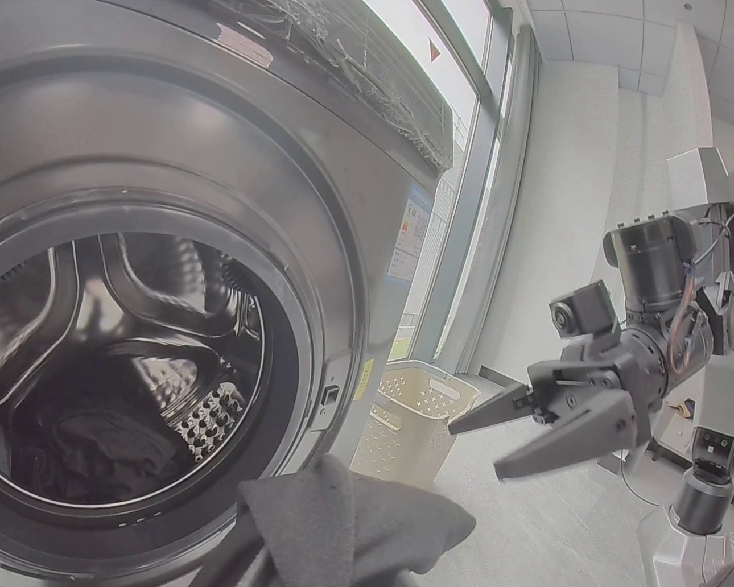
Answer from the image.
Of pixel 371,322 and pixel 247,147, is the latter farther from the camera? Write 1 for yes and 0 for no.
0

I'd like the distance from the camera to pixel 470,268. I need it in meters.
That's 2.06 m.

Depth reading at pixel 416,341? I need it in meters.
That's 2.11 m.

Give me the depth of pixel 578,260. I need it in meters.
Roughly 1.90 m.

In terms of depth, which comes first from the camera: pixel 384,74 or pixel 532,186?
Pixel 384,74 is nearer the lens.

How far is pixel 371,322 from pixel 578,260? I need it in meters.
It comes to 2.18 m.

